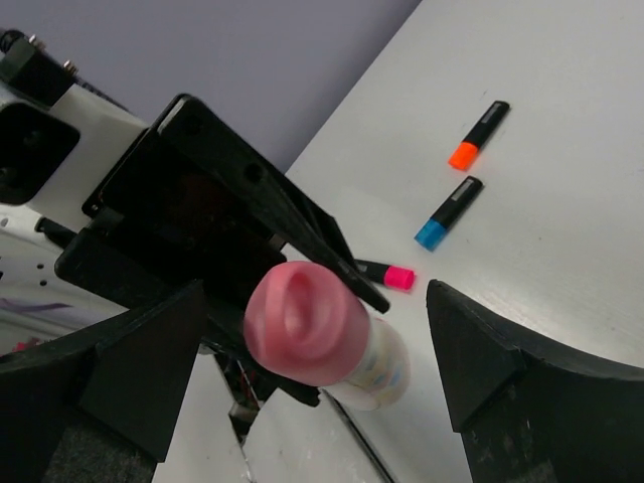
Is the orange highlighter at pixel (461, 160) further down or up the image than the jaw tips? up
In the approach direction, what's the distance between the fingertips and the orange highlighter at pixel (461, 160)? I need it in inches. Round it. about 13in
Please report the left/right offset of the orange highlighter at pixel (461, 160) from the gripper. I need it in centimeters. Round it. right by 17cm
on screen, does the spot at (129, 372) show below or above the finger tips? below
